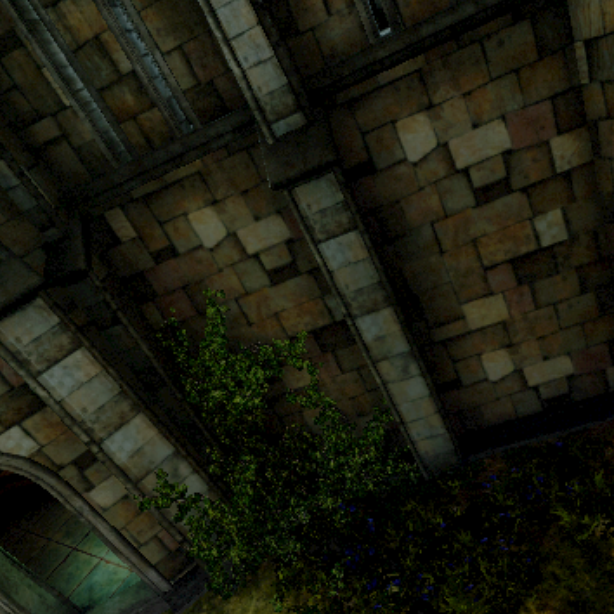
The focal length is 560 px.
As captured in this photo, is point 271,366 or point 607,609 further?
point 271,366

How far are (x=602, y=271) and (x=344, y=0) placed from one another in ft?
15.3

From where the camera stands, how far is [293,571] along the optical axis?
7.77m

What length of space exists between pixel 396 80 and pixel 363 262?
217cm

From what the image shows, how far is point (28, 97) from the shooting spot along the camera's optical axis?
778 cm

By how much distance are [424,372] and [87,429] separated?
468 cm

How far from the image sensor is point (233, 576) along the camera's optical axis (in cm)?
858

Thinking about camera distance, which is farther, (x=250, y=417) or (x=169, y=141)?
(x=250, y=417)

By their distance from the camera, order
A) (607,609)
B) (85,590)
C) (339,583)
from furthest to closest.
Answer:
(85,590) → (339,583) → (607,609)

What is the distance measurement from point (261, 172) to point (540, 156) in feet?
11.7

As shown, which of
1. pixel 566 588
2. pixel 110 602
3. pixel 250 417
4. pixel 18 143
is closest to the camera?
pixel 566 588

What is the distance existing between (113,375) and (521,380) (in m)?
5.92

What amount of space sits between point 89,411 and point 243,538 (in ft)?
9.70

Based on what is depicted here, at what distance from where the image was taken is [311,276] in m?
8.12

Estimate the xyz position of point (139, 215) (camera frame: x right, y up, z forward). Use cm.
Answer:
(-221, 118, 824)

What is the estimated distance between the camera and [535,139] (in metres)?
6.82

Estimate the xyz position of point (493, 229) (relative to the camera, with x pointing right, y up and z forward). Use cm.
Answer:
(253, 101, 734)

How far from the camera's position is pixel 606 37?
5.92 meters

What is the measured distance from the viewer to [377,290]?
7.44 m

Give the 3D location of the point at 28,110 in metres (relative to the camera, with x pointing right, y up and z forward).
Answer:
(-3.37, 2.37, 7.85)

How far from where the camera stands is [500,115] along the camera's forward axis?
268 inches

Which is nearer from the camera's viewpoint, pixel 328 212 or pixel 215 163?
pixel 328 212

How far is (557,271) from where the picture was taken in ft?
24.2
